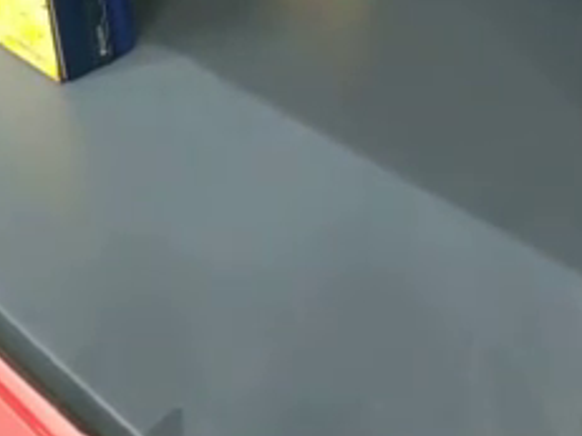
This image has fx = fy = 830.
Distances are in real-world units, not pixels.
distance from the point at (545, 162) to the point at (495, 104) is roughly 3.2 centimeters
Seen from the camera, the point at (580, 401) lies at a depth of 21.4 centimeters.
In the real scene, the point at (21, 364) and the point at (580, 401) are separated by 14.5 centimeters, point to point.
The point at (361, 16) and the point at (296, 97) sit about 6.4 centimeters from each other.
The point at (361, 16) is farther from the camera than the point at (545, 162) by 6.0 centimeters.
The distance from the camera to the point at (296, 97) is 29.5 centimeters.
